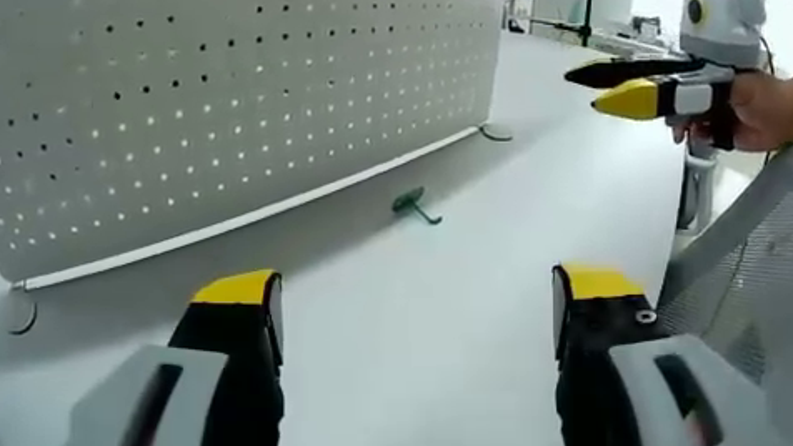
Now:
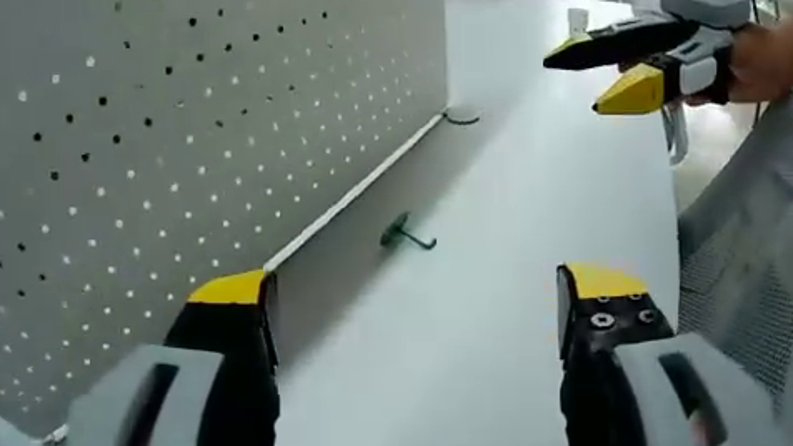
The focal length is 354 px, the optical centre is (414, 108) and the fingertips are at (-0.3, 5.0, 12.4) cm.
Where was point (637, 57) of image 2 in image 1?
[642, 76]
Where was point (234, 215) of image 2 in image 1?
[254, 175]
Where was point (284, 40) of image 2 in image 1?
[355, 17]
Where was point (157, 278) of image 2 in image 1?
[173, 205]
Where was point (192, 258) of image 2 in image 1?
[207, 199]
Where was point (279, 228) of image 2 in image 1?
[289, 192]
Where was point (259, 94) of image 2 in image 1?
[322, 55]
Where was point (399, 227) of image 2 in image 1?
[413, 199]
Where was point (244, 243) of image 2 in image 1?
[255, 198]
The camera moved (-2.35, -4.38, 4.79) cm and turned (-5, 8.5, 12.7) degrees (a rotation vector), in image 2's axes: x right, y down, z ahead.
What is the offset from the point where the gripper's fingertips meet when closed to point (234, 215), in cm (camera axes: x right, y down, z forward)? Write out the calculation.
Same point in image 1: (254, 175)
Lens distortion: too large to triangulate
Depth by eye: about 25.3 cm
Right of the camera: about -14.8 cm
Down from the camera: about 8.7 cm
From the fingertips = (right, down, depth) - fingertips = (-14.8, 8.7, 25.3) - (-0.3, 5.0, 12.4) = (-14.5, 3.7, 12.9) cm
Would the fingertips close on that exact spot? no
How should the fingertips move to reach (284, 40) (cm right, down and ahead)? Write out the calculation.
Same point in image 1: (355, 17)
Lens distortion: small
With the camera's turn undone = (355, 17) rotated by (5, -8.5, -12.7) degrees = (274, 1)
Shift in y = 1 - 40 = -39 px
Pixels from centre = 1 - 108 = -107 px
Depth = (focal length * move down - pixels from centre * move ahead) / shift = (354 * (-4.38) - (-107) * 4.79) / (-39) = (-1550.52 - (-512.53)) / (-39) = -1037.99 / (-39) = 26.6 cm
Right of the camera: about -10.5 cm
Down from the camera: about -5.5 cm
From the fingertips = (right, down, depth) - fingertips = (-10.5, -5.5, 26.6) - (-0.3, 5.0, 12.4) = (-10.2, -10.5, 14.2) cm
Would the fingertips close on that exact spot? no
